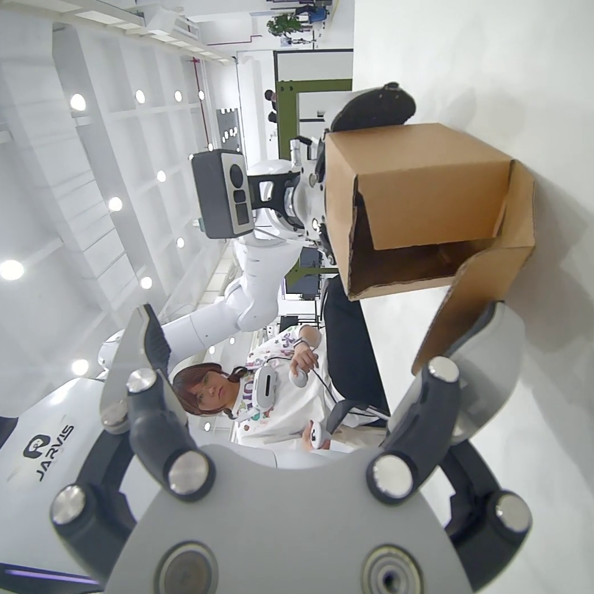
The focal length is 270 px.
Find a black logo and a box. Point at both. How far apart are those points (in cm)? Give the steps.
Black logo: pixel (39, 441), depth ≈ 32.5 cm
Box: pixel (424, 206), depth ≈ 12.6 cm
Difference across the image ≈ 47.3 cm
Depth difference = 32.5 - 12.6 = 19.9 cm
Distance = √(difference across the image² + depth difference²) = √(47.3² + 19.9²) = 51.3 cm
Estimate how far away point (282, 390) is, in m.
0.978
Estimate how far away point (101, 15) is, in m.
3.397
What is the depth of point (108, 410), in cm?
7.6
